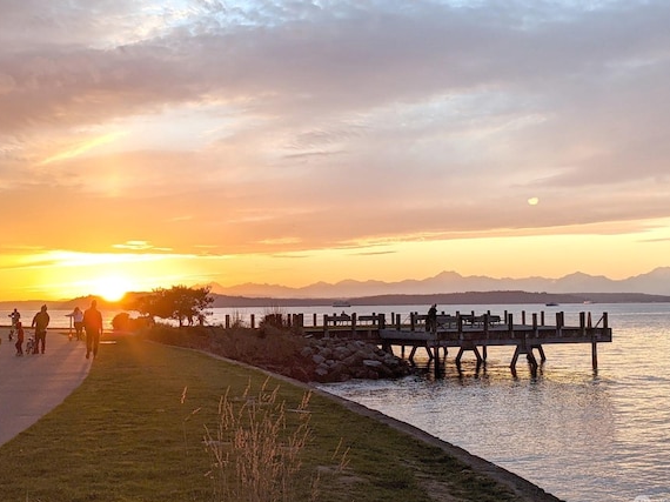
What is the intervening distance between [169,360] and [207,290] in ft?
111

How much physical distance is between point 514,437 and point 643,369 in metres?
28.9

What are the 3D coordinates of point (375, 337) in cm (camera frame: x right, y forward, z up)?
(273, 5113, -584)

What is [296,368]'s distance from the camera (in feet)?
127

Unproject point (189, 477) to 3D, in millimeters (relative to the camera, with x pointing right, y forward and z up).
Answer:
(-1950, 10306, -3051)

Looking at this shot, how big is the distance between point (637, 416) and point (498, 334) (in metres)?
18.9

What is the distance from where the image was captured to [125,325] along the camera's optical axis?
61060 millimetres

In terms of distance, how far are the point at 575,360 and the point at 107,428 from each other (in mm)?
48563

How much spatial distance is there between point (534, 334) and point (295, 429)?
3607 centimetres

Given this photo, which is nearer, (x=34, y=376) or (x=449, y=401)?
(x=34, y=376)

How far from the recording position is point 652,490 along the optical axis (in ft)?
53.7

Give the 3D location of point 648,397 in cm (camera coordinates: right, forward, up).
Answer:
(1406, 3399, -660)

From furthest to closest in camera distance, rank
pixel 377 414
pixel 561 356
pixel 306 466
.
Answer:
pixel 561 356 > pixel 377 414 > pixel 306 466

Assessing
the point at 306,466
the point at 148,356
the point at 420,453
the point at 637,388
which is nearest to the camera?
the point at 306,466

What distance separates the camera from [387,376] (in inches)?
1686

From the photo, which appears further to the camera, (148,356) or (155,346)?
(155,346)

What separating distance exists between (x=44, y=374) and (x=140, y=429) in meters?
10.2

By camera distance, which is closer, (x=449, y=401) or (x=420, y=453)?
(x=420, y=453)

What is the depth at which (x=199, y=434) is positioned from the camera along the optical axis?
43.5 ft

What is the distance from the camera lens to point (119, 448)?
1187cm

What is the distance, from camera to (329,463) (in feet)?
39.1

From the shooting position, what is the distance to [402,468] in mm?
12449

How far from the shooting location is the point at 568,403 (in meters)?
32.2
